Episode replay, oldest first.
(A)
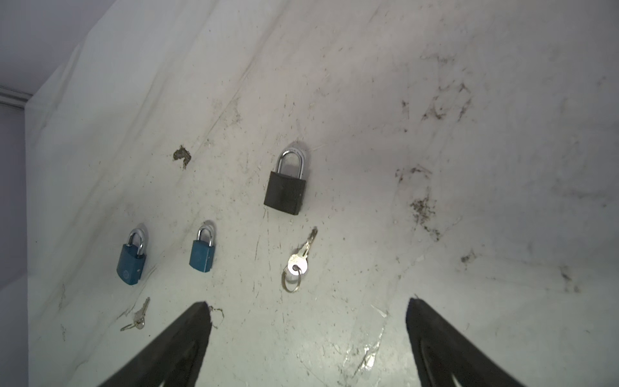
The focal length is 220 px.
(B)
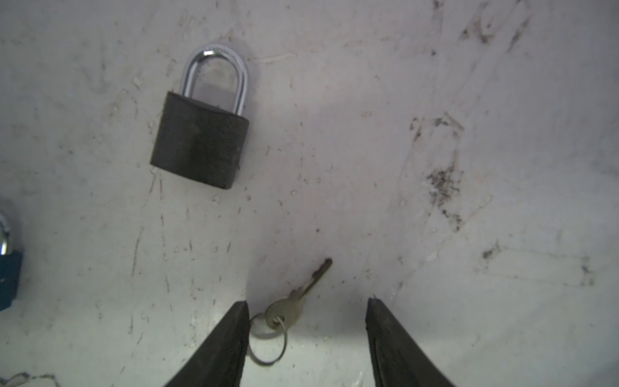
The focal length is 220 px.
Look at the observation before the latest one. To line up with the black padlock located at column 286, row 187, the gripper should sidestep left.
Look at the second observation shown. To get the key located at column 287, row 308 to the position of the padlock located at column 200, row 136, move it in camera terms 0.032 m left, 0.071 m up and 0.016 m back.
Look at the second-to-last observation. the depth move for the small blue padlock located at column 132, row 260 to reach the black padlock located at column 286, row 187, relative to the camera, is closer
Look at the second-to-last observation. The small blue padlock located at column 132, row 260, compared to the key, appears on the left side in the image.
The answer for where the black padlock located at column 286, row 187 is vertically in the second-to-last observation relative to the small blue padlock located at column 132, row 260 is up.
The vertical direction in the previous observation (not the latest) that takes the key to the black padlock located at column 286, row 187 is up.
